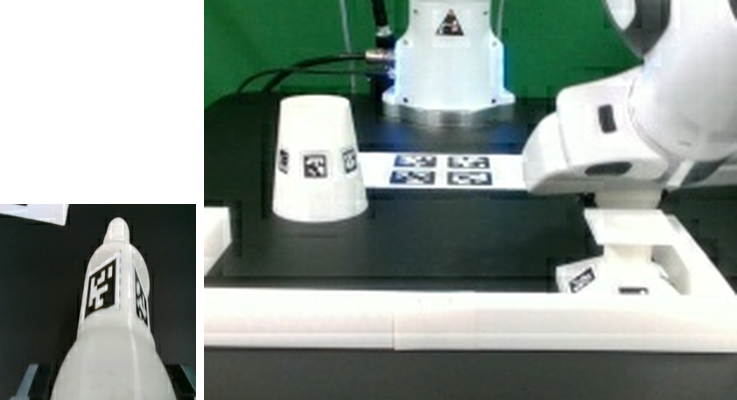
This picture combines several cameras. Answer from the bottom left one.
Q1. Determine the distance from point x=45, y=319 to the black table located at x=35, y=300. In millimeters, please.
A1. Just about 16 mm.

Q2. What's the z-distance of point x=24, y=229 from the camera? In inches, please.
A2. Depth: 6.3 in.

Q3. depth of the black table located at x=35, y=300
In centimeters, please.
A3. Roughly 13.4 cm from the viewpoint.

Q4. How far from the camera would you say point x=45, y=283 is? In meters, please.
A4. About 0.139 m.

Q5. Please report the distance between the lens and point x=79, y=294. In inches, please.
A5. 5.4 in or so.

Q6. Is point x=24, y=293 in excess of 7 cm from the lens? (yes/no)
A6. Yes

